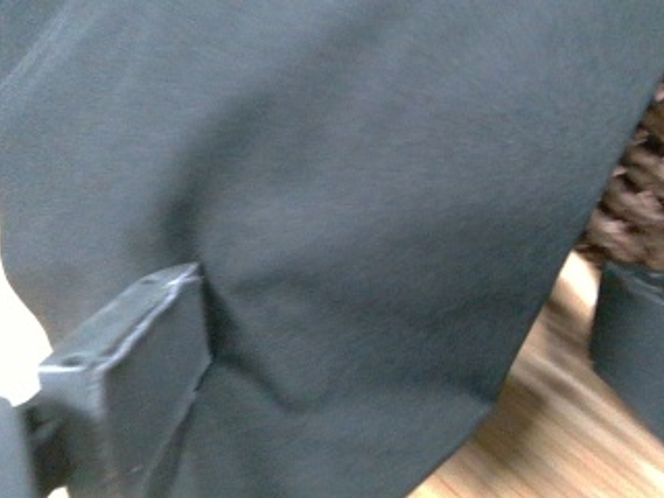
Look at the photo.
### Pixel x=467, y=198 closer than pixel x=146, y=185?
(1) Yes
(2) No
(1) Yes

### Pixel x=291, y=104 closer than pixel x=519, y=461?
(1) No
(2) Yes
(2) Yes

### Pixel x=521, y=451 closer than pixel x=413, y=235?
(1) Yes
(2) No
(2) No

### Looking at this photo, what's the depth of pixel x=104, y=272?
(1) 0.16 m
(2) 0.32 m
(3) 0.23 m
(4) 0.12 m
(4) 0.12 m

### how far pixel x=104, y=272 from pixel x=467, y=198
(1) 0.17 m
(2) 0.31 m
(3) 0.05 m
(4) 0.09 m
(4) 0.09 m

